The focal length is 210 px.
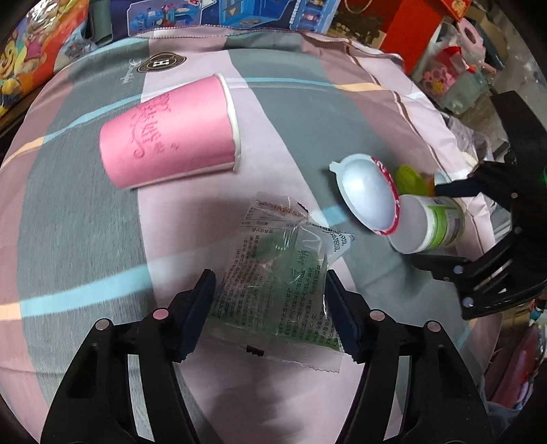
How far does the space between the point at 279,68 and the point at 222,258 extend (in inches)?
11.74

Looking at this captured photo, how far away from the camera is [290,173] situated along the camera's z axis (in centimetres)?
17.3

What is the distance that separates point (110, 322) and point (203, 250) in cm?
7.7

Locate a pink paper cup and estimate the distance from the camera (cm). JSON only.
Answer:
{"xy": [168, 136], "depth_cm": 10.1}

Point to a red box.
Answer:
(414, 30)

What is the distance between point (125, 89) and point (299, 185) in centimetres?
26.4

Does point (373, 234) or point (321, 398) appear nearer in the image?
point (321, 398)

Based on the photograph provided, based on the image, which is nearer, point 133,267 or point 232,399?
point 232,399

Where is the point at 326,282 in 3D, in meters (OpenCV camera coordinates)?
(0.031, 0.032, 0.105)

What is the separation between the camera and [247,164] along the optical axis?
0.168m

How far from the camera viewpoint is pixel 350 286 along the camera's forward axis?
5.60 inches

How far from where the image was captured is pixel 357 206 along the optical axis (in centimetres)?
15.5

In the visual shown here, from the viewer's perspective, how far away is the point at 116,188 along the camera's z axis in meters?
0.135

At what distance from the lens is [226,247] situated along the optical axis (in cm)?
13.5

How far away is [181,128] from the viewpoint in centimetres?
10.1

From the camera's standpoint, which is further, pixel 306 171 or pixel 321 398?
pixel 306 171

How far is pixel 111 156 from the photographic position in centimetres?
9.6

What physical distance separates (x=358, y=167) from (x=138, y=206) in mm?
178

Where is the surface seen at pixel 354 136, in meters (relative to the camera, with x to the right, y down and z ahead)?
(0.105, -0.103, 0.223)
